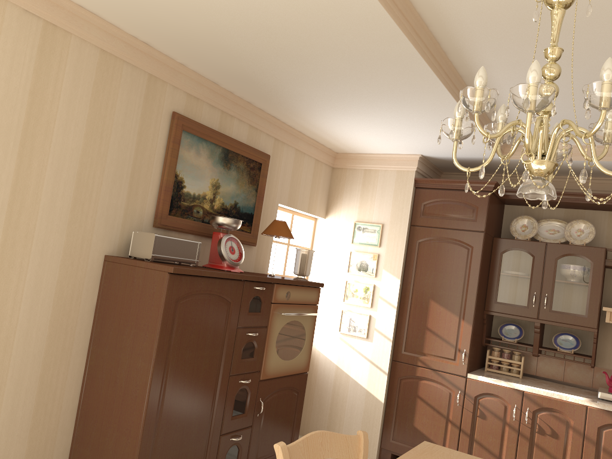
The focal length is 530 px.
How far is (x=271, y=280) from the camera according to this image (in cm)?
324

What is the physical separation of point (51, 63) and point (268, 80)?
46.5 inches

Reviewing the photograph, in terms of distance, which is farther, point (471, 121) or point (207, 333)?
point (207, 333)

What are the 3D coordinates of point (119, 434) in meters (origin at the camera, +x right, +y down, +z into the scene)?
(-0.90, 0.99, 2.56)

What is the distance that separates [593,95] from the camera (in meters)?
1.21

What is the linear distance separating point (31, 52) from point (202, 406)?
192 centimetres

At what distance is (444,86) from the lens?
2.82m

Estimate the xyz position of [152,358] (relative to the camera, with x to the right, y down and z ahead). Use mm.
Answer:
(-732, 615, 2520)

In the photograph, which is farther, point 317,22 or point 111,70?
point 111,70

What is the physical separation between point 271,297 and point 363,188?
1701mm

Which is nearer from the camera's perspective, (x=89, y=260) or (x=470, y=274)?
(x=89, y=260)

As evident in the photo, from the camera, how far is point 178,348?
2.65 metres

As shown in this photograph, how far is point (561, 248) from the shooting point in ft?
13.3

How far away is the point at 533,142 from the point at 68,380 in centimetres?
244

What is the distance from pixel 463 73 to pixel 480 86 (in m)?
1.66

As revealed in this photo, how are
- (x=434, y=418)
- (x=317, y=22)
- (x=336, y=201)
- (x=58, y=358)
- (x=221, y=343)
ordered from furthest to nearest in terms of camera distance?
1. (x=336, y=201)
2. (x=434, y=418)
3. (x=221, y=343)
4. (x=58, y=358)
5. (x=317, y=22)

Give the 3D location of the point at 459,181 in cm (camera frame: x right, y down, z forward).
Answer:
(122, -38, 420)

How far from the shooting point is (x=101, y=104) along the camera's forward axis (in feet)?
8.86

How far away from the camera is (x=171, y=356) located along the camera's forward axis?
103 inches

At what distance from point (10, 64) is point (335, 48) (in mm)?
1453

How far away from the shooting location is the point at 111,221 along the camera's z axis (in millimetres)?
2816

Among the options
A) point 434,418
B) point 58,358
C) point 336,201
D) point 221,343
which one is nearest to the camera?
point 58,358

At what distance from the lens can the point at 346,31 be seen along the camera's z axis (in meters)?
2.35
